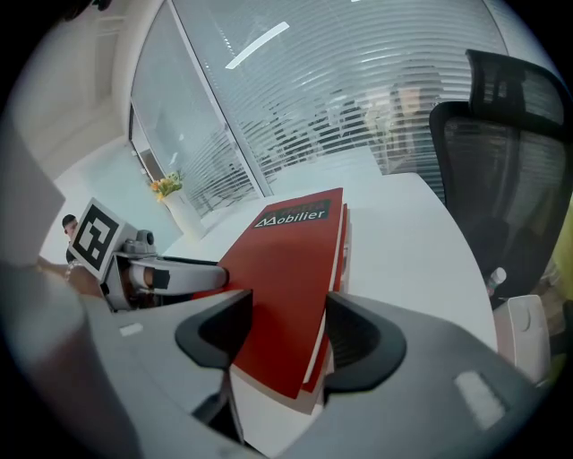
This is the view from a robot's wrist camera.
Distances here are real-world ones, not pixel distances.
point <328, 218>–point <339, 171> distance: 357 millimetres
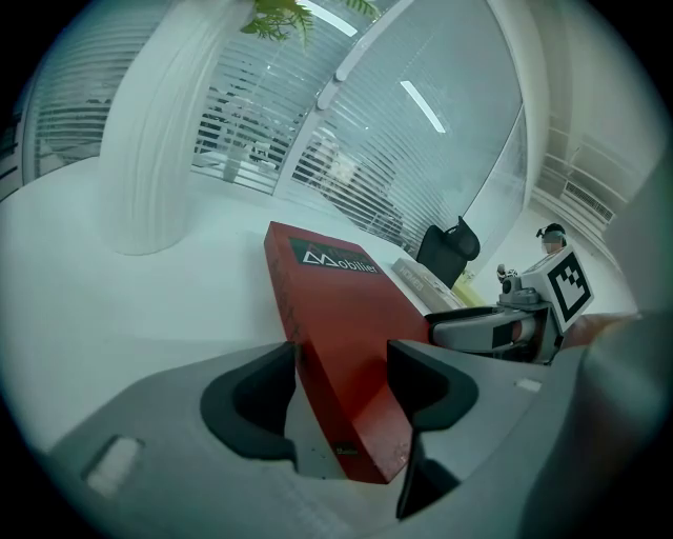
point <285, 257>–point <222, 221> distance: 161 millimetres
